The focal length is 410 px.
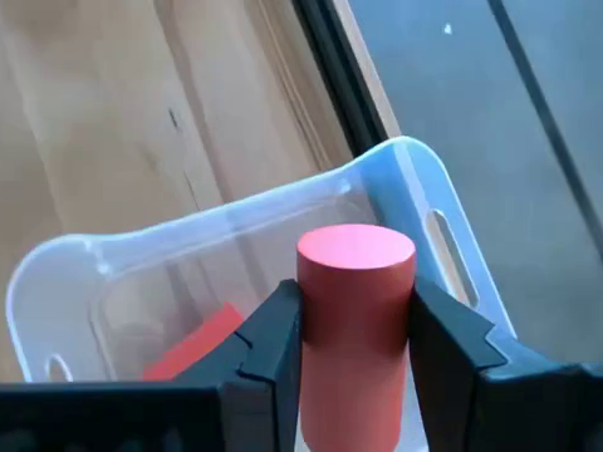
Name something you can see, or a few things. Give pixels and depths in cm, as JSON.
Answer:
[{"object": "red round block", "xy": [354, 269], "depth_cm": 8.5}]

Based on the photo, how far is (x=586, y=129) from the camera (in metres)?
1.463

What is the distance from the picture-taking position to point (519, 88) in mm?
1406

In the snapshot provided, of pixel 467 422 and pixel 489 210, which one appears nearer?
pixel 467 422

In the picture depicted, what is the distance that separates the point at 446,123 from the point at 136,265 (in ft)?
4.017

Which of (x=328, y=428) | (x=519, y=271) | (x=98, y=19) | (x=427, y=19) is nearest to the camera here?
(x=328, y=428)

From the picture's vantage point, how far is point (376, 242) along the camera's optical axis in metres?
0.099

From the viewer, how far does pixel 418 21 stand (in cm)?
133.3

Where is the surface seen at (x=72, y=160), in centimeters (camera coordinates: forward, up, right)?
(24.0, 3.8, -13.4)

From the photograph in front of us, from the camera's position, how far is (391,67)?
4.113 feet

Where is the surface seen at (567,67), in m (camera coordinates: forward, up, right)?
(1.501, 0.598, 1.000)

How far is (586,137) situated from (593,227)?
0.340m

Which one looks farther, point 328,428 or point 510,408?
point 328,428

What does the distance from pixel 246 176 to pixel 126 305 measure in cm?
10.7

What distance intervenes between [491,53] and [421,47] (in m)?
0.289

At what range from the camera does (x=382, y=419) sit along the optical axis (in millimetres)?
98

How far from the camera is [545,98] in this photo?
1.434 meters

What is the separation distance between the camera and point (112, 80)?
257mm
